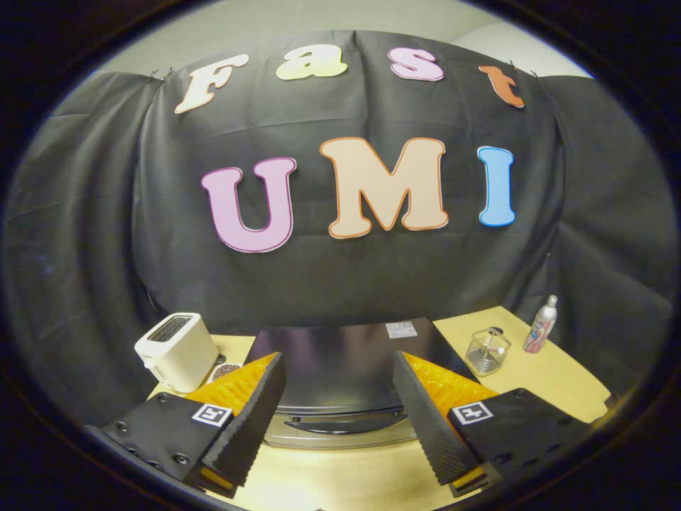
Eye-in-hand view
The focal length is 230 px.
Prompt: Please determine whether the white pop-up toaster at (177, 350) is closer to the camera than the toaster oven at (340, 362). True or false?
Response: false

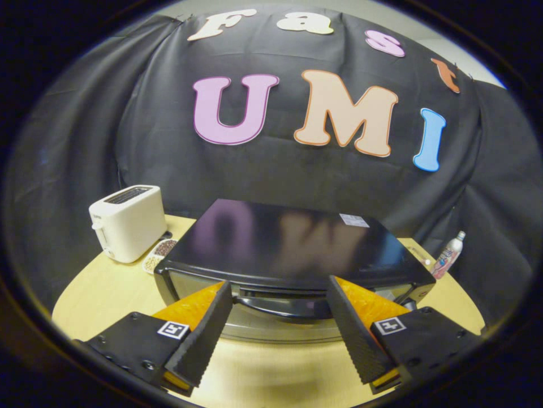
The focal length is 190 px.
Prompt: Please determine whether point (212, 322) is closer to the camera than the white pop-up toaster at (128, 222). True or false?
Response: true

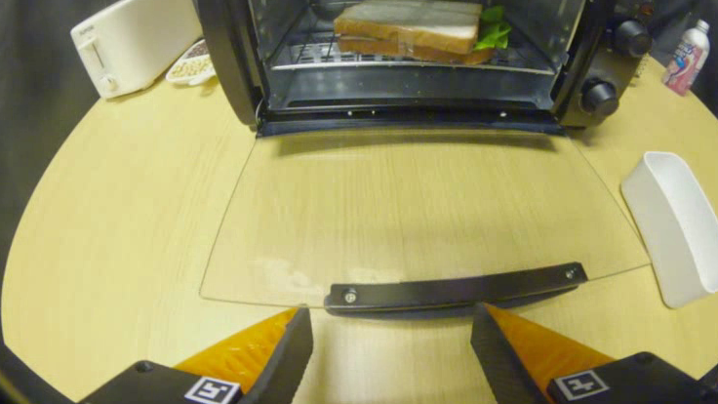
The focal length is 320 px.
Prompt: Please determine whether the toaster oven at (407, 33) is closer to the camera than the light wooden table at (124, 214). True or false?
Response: true

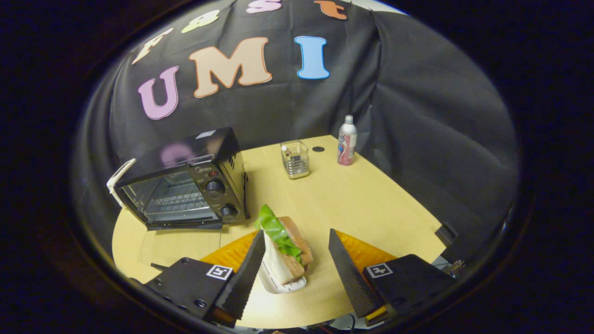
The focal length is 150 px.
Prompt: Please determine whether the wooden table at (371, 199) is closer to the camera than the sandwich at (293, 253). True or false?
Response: false

